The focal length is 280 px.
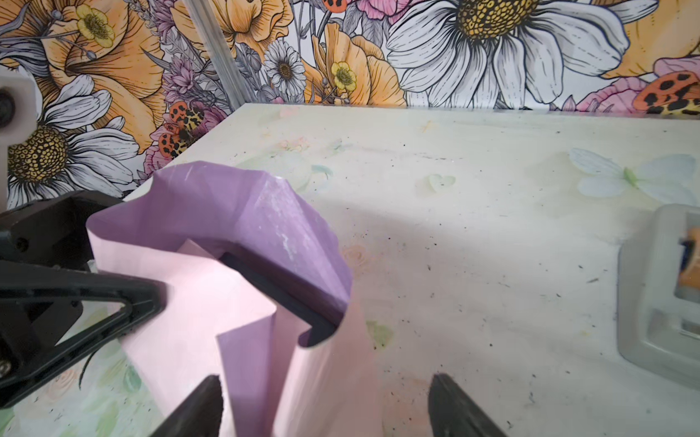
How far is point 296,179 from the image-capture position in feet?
1.522

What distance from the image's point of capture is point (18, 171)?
0.458 meters

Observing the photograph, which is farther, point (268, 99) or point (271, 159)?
point (268, 99)

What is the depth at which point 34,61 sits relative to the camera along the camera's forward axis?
457 mm

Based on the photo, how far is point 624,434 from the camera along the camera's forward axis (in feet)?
0.629

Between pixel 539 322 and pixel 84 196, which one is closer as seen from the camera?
pixel 84 196

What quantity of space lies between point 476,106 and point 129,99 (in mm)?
713

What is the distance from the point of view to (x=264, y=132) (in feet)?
1.995

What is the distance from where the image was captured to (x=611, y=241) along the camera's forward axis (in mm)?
284

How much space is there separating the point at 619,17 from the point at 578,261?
30.0cm

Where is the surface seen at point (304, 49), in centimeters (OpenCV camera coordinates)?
(-10.4, -34.4, 61.9)

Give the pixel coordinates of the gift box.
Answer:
(280,299)

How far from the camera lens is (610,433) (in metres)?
0.193

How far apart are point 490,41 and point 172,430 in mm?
545

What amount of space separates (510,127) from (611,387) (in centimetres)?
33.0

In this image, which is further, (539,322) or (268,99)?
(268,99)

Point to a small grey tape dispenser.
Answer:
(685,295)

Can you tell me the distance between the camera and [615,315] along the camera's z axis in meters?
0.241

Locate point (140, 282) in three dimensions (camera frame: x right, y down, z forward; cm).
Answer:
(-10.3, 3.0, 12.6)
